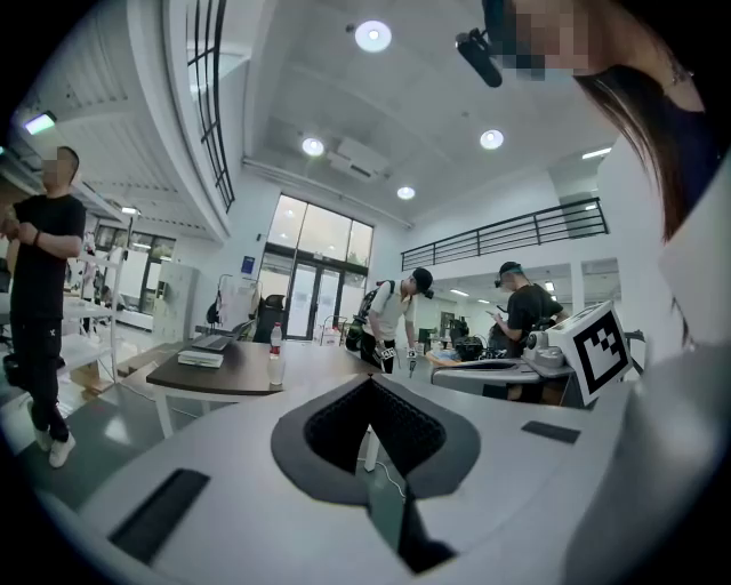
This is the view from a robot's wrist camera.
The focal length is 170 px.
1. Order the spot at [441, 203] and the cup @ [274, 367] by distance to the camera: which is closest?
The cup @ [274, 367] sits closer.
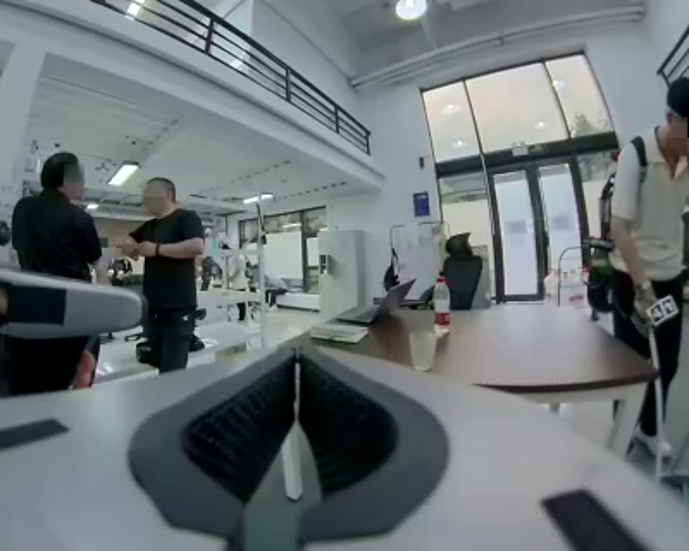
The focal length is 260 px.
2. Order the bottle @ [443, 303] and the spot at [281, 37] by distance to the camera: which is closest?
The bottle @ [443, 303] sits closer.
